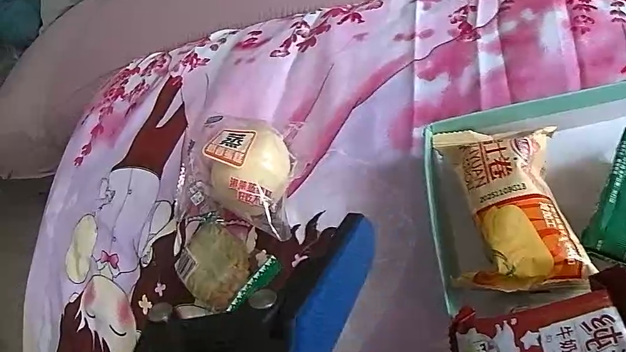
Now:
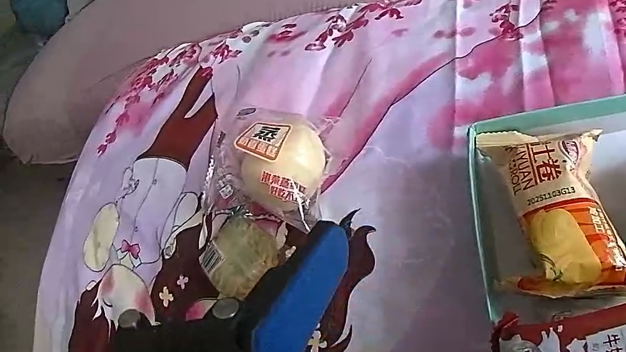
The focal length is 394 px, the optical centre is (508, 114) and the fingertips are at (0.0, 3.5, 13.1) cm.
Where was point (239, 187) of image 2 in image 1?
[209, 194]
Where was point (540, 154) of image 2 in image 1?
[492, 152]
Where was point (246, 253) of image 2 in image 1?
[218, 258]
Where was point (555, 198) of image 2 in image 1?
[507, 195]
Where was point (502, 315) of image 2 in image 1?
[459, 310]
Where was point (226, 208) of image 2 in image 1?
[198, 215]
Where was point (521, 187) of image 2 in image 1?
[474, 185]
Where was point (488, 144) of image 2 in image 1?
[443, 144]
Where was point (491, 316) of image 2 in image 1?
[449, 311]
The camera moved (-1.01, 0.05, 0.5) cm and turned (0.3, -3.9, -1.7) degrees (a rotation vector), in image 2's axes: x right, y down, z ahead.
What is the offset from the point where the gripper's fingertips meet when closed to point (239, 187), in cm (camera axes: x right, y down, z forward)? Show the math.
Same point in image 1: (209, 194)
Lens distortion: too large to triangulate
Depth ≈ 18.6 cm
Right of the camera ≈ -15.5 cm
Down from the camera ≈ 4.3 cm
Offset = (right, down, depth) - fingertips = (-15.5, 4.3, 18.6) - (0.0, 3.5, 13.1) = (-15.5, 0.8, 5.5) cm
Is that point where the fingertips would close? no
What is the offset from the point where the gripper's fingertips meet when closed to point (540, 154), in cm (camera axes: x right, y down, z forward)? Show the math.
Same point in image 1: (492, 152)
Lens distortion: small
With the camera's turn undone = (492, 152) rotated by (-0.3, 3.9, 1.7) degrees = (518, 154)
Disparity in x = 518 - 540 = -22 px
Pixels from centre = 518 - 508 = 10 px
Depth = (focal length · move right - pixels from centre · move ahead) / disparity = (394 · (-1.01) - 10 · 0.5) / (-22) = (-397.94 - 5) / (-22) = -402.94 / (-22) = 18.3 cm
Right of the camera = (x - centre x) · depth / focal length = (540 - 508) · 18.3 / 394 = 1.5 cm
Down from the camera = (y - centre y) · depth / focal length = (154 - 114) · 18.3 / 394 = 1.9 cm
Offset = (right, down, depth) - fingertips = (1.5, 1.9, 18.3) - (0.0, 3.5, 13.1) = (1.5, -1.6, 5.2) cm
Is that point where the fingertips would close? no
